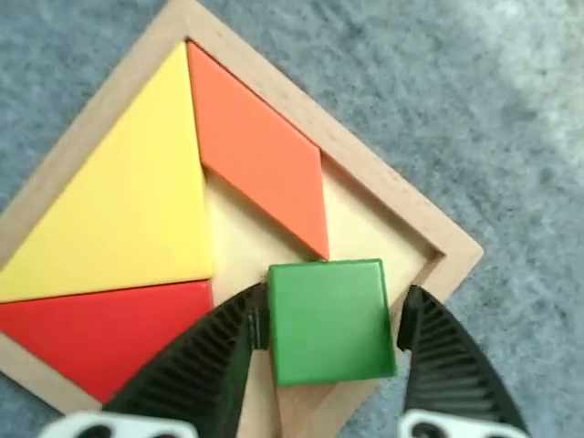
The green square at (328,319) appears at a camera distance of 5 in.
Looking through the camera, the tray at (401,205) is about 5 in away.
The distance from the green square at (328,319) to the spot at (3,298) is 4 in.
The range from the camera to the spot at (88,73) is 5 in.
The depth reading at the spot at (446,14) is 5 in.
